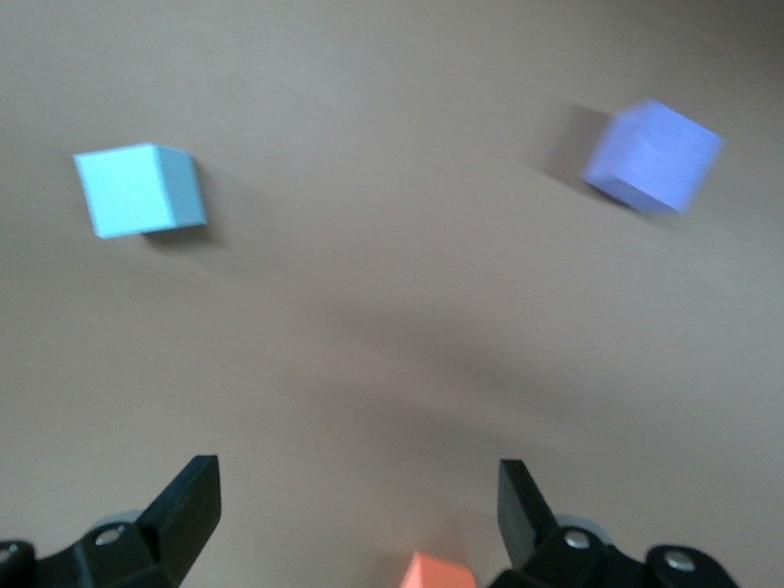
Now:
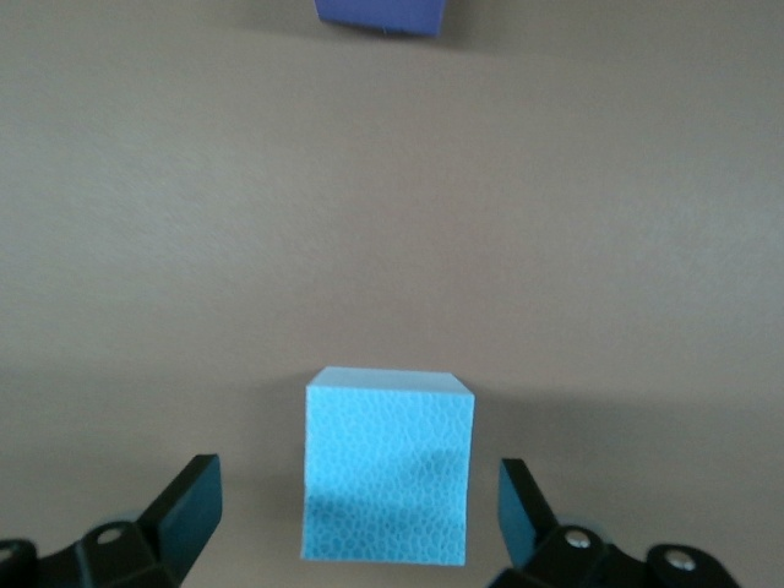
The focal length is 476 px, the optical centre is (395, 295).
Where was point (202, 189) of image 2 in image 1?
[492, 251]
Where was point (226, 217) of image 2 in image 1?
[499, 269]
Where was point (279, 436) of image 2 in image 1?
[486, 382]
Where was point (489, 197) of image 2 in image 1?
[631, 300]
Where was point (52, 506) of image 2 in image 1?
[368, 380]
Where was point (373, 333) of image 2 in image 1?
[548, 348]
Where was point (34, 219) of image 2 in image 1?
[403, 239]
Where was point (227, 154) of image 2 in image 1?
[511, 237]
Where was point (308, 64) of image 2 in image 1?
[569, 202]
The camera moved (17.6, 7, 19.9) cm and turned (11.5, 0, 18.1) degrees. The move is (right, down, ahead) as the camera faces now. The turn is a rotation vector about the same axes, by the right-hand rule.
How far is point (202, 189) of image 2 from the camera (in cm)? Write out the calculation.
Match in image 1: (492, 251)
Lens distortion: small
Corrected for the turn = (492, 251) rotated by (-11.5, 0, -18.1) degrees = (488, 317)
Disparity in x = 488 - 202 = 286 px
Pixels from centre = 488 - 395 = 93 px
Depth = (focal length * move right - pixels from centre * move ahead) / disparity = (476 * 17.6 - 93 * 19.9) / 286 = (8377.6 - 1850.7) / 286 = 6526.9 / 286 = 22.8 cm
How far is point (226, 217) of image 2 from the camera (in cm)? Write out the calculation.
Match in image 1: (499, 269)
Lens distortion: small
Corrected for the turn = (499, 269) rotated by (-11.5, 0, -18.1) degrees = (501, 332)
Disparity in x = 501 - 226 = 275 px
Pixels from centre = 501 - 395 = 106 px
Depth = (focal length * move right - pixels from centre * move ahead) / disparity = (476 * 17.6 - 106 * 19.9) / 275 = (8377.6 - 2109.4) / 275 = 6268.2 / 275 = 22.8 cm
